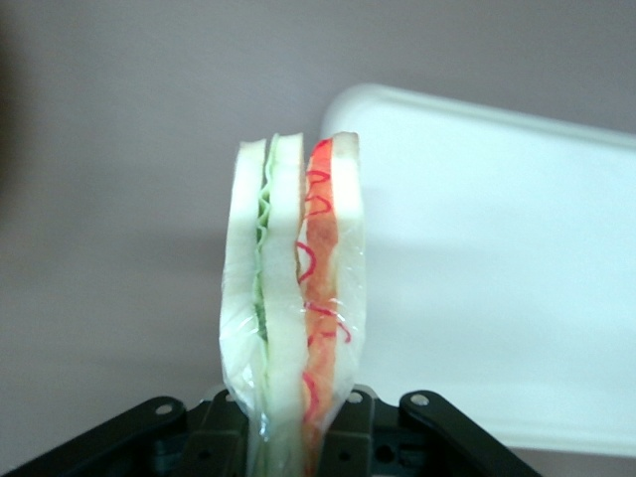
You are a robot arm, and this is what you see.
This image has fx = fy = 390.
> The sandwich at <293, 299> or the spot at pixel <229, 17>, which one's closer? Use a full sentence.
Between the spot at pixel <229, 17> and the sandwich at <293, 299>, the one that comes first in depth is the sandwich at <293, 299>.
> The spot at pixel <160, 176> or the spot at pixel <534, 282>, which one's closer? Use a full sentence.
Between the spot at pixel <534, 282> and the spot at pixel <160, 176>, the one that comes first in depth is the spot at pixel <160, 176>.
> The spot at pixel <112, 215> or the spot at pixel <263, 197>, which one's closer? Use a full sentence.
Between the spot at pixel <263, 197> and the spot at pixel <112, 215>, the one that comes first in depth is the spot at pixel <263, 197>.
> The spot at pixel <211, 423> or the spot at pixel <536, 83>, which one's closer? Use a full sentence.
Between the spot at pixel <536, 83> and the spot at pixel <211, 423>, the one that comes first in depth is the spot at pixel <211, 423>.
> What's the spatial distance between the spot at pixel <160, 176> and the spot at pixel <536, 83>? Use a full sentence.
The distance of the spot at pixel <160, 176> from the spot at pixel <536, 83> is about 28.2 cm.
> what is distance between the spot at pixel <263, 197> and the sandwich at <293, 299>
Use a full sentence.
Between the spot at pixel <263, 197> and the sandwich at <293, 299>, the distance is 4.0 cm.
